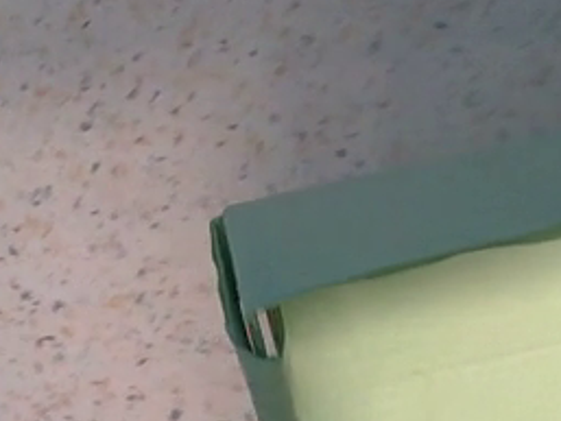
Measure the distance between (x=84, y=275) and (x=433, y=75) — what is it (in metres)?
0.108

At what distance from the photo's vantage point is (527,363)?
0.170m

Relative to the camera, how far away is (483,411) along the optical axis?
0.571 ft

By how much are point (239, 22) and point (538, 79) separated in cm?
7.9

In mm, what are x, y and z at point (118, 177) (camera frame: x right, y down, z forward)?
(-43, -9, 234)

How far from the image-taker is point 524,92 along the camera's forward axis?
0.211m

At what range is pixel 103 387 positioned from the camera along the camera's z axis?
0.235 m

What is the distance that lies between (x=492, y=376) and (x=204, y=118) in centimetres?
10.4

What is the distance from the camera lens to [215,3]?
229 mm

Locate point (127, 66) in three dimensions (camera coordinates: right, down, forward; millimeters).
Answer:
(-40, -38, 234)

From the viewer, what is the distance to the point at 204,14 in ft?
0.753

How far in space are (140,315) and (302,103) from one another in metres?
0.072

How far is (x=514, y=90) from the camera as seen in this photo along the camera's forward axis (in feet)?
0.693

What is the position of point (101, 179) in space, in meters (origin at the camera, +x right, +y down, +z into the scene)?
(-0.048, -0.008, 0.236)

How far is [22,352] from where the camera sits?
9.46 inches

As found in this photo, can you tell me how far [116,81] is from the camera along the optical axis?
23.5 centimetres

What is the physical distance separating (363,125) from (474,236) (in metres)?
0.107
